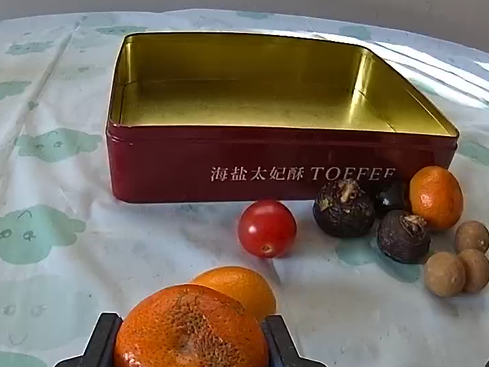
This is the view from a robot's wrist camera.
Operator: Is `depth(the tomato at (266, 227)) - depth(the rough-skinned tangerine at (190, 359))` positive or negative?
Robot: Positive
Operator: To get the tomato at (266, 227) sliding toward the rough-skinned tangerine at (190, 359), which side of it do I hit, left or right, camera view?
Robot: Right
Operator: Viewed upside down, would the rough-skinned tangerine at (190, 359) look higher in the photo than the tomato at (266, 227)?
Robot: Yes
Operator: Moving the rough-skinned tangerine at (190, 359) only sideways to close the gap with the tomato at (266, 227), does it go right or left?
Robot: Right
